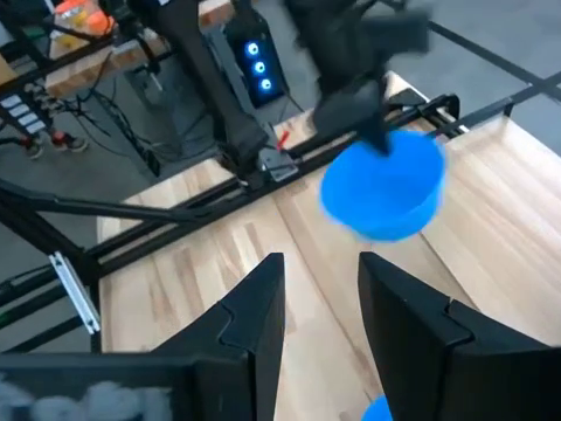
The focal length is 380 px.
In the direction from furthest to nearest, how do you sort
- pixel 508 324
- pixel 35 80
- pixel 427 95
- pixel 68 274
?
pixel 427 95, pixel 35 80, pixel 68 274, pixel 508 324

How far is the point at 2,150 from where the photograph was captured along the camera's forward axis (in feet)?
9.859

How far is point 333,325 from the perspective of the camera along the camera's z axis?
556 mm

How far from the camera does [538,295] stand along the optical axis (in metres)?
0.359

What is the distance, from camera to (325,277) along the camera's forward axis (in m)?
0.608

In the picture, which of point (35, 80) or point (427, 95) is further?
point (427, 95)

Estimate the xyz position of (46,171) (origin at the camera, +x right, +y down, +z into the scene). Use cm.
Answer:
(-157.4, -26.4, 259.2)

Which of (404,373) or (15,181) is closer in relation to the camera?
(404,373)

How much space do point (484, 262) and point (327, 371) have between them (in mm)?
257

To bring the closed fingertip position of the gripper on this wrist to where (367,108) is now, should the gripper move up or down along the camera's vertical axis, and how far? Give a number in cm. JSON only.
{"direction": "up", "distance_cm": 10.2}

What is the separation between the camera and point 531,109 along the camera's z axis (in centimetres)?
178.3

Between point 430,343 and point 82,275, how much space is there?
30.39 inches

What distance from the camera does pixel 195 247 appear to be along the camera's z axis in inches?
28.75

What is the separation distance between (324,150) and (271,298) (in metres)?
0.720

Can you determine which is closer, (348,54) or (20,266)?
(348,54)

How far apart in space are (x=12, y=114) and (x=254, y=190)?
133.0cm

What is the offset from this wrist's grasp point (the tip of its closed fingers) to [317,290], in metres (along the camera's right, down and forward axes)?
(0.044, 0.108, 0.490)

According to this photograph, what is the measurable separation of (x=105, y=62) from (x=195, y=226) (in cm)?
103.0

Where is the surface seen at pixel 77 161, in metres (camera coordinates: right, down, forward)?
(-1.336, -0.321, 2.541)

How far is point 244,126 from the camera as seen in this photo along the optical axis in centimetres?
64.0

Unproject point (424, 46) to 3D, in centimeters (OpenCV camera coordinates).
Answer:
(12.2, -13.8, 31.4)

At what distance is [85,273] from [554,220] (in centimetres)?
74.6

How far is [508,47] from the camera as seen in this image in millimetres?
2121

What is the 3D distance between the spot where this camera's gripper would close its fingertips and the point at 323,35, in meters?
0.269

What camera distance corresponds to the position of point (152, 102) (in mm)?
2317

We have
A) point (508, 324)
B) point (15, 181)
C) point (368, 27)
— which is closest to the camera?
point (368, 27)

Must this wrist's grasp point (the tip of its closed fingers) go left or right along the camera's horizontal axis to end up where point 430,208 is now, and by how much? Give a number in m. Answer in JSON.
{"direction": "right", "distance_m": 0.117}
